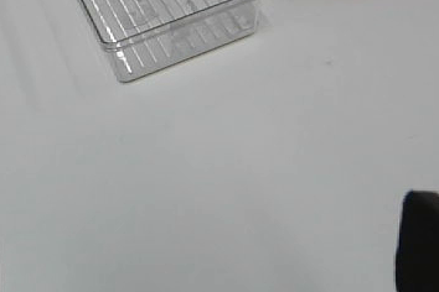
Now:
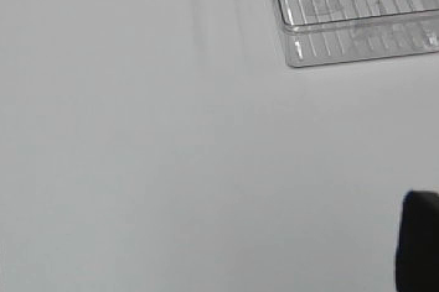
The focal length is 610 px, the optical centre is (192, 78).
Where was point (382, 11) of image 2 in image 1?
[194, 9]
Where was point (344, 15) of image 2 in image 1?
[160, 20]
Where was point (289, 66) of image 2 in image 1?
[121, 82]
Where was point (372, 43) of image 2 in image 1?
[192, 41]
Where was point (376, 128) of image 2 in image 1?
[214, 118]
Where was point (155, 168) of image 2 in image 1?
[10, 222]
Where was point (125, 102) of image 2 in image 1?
out of view
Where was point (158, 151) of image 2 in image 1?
[8, 204]
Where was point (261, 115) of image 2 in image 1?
[105, 137]
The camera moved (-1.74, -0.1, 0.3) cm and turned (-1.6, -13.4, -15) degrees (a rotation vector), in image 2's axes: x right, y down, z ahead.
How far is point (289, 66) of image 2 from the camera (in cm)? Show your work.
Same point in image 1: (121, 82)
Lens distortion: small
Without the rotation = (121, 82) rotated by (1.6, 13.4, 15) degrees = (266, 65)
Disparity in x = 266 - 289 = -23 px
Pixels from centre = 266 - 192 = 74 px
Depth = (focal length * move right - pixels from centre * move ahead) / disparity = (610 * (-1.74) - 74 * 0.3) / (-23) = (-1061.4 - 22.2) / (-23) = -1083.6 / (-23) = 47.1 cm
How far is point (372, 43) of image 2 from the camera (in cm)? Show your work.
Same point in image 1: (192, 41)
Lens distortion: small
Without the rotation = (192, 41) rotated by (1.6, 13.4, 15) degrees = (348, 43)
Disparity in x = 348 - 372 = -24 px
Pixels from centre = 348 - 192 = 156 px
Depth = (focal length * move right - pixels from centre * move ahead) / disparity = (610 * (-1.74) - 156 * 0.3) / (-24) = (-1061.4 - 46.8) / (-24) = -1108.2 / (-24) = 46.2 cm
